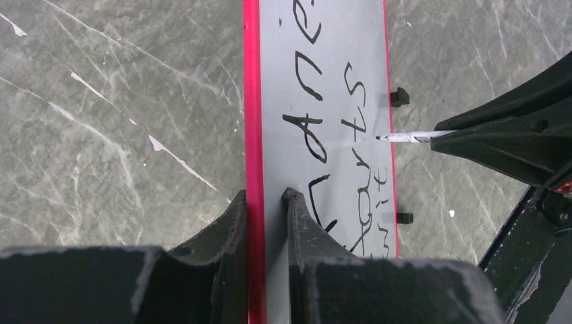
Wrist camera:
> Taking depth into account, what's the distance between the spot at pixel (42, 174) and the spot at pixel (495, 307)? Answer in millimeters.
around 405 mm
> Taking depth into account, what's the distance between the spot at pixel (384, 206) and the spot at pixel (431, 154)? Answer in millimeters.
around 133 mm
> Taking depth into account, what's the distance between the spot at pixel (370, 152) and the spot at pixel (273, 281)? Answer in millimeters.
around 184 mm
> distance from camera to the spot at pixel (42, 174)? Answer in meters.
around 0.315 m
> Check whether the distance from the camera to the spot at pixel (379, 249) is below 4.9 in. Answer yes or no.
no
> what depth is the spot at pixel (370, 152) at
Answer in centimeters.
around 27.5 cm
